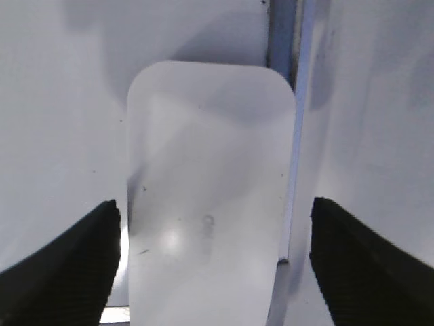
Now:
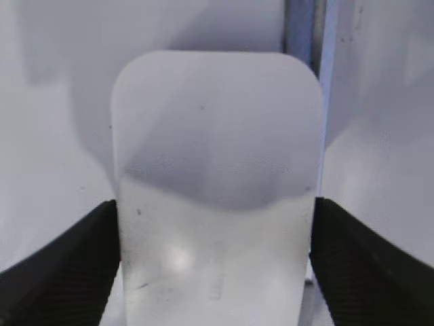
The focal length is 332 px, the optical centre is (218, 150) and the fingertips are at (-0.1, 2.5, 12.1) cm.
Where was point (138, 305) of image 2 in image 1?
[140, 268]
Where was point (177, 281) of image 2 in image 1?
[173, 248]
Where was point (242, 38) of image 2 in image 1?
[233, 52]
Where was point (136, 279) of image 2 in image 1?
[139, 246]
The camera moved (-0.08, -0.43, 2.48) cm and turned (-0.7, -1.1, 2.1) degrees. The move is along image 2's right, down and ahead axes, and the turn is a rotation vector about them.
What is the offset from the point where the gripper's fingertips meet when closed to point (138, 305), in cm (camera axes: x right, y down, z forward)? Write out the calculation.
Match in image 1: (140, 268)
Lens distortion: small
With the camera's turn undone = (140, 268) rotated by (0.7, 1.1, -2.1) degrees = (151, 266)
Parallax in y = 266 - 305 = -39 px
Pixels from centre = 266 - 150 = 116 px
Depth = (focal length * move down - pixels from centre * move ahead) / parallax = (332 * (-0.43) - 116 * 2.48) / (-39) = (-142.76 - 287.68) / (-39) = -430.44 / (-39) = 11.0 cm
Right of the camera = (x - centre x) * depth / focal length = (138 - 218) * 11.0 / 332 = -2.7 cm
Down from the camera = (y - centre y) * depth / focal length = (305 - 150) * 11.0 / 332 = 5.1 cm
From the fingertips = (right, down, depth) - fingertips = (-2.7, 5.1, 11.0) - (-0.1, 2.5, 12.1) = (-2.6, 2.6, -1.1) cm
Between the fingers? no
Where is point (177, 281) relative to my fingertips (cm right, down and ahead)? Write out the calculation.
Match in image 1: (173, 248)
Lens distortion: small
With the camera's turn undone = (173, 248) rotated by (0.7, 1.1, -2.1) degrees = (183, 245)
Parallax in y = 245 - 281 = -36 px
Pixels from centre = 245 - 150 = 95 px
Depth = (focal length * move down - pixels from centre * move ahead) / parallax = (332 * (-0.43) - 95 * 2.48) / (-36) = (-142.76 - 235.6) / (-36) = -378.36 / (-36) = 10.5 cm
Right of the camera = (x - centre x) * depth / focal length = (177 - 218) * 10.5 / 332 = -1.3 cm
Down from the camera = (y - centre y) * depth / focal length = (281 - 150) * 10.5 / 332 = 4.1 cm
From the fingertips = (right, down, depth) - fingertips = (-1.3, 4.1, 10.5) - (-0.1, 2.5, 12.1) = (-1.2, 1.6, -1.6) cm
Between the fingers? yes
